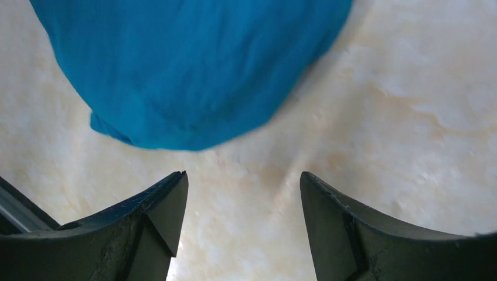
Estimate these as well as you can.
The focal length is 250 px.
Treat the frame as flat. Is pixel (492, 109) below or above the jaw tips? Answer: Above
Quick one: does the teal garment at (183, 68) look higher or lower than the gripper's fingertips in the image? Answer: Higher
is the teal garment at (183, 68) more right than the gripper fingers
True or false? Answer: False
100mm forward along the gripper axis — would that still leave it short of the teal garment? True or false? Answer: False
